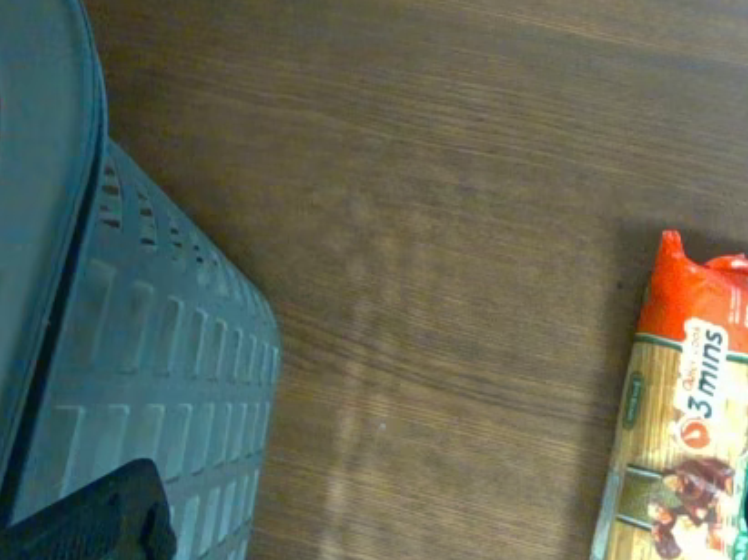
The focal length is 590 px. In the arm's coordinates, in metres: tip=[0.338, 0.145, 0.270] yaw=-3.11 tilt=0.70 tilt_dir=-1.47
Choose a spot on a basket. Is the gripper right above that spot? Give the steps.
Basket: at (80, 340)
Going straight down, the gripper lands at: (483, 443)
Offset right in the image: about -0.098 m
Offset up in the image: about 0.030 m
Image right, in the arm's axes = (cos(yaw), sin(yaw)) = (cos(-3.11), sin(-3.11)) = (-1.000, -0.032)
Image up, in the arm's axes = (-sin(yaw), cos(yaw)) = (0.032, -1.000)
Move = offset right * image right + offset up * image up = -0.098 * (-1.000, -0.032) + 0.030 * (0.032, -1.000) = (0.099, -0.027) m
Goal = tip + move = (0.338, 0.145) + (0.099, -0.027) = (0.437, 0.118) m
Distance to move = sqrt(0.099^2 + (-0.027)^2) = 0.103 m
Lined up (within 0.02 m)? 0.103 >= 0.02, so no
